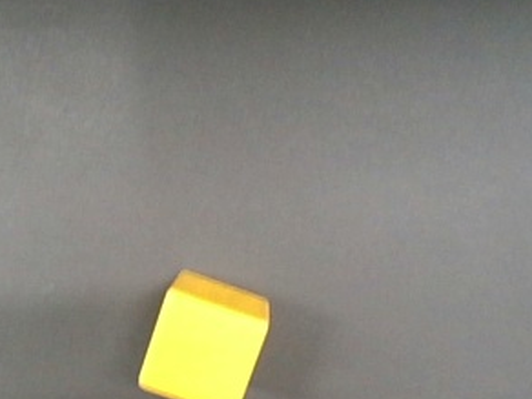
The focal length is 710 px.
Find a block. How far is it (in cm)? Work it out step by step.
Location: (204, 347)
Edges: (154, 326), (258, 361)
Span in pixels = sqrt((258 - 154)^2 + (361 - 326)^2) = 110 px
Real span ≈ 5.1 cm
Distance from the camera = focal length * real span / span in pixels = 710 * 5.1 / 110 = 32.9 cm
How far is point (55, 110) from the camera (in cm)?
35.7
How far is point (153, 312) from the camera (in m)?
0.38
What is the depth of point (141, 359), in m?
0.38
